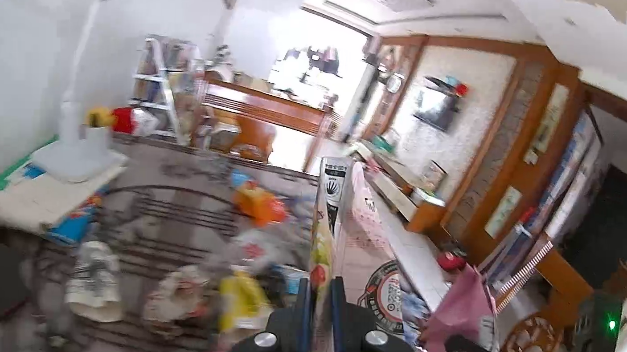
the orange bag at (257, 204) aperture needed: 65 millimeters
the crumpled wrapper at (177, 298) depth from viewpoint: 237 millimeters
line length the yellow wrapper at (239, 298) to the patterned table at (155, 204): 297 millimeters
range to the orange bag at (257, 204): 483 millimeters
the orange bag at (257, 204) span: 100 millimeters
nearer of the white printed bag at (95, 280) and the pale pink paper snack bag at (360, 249): the pale pink paper snack bag
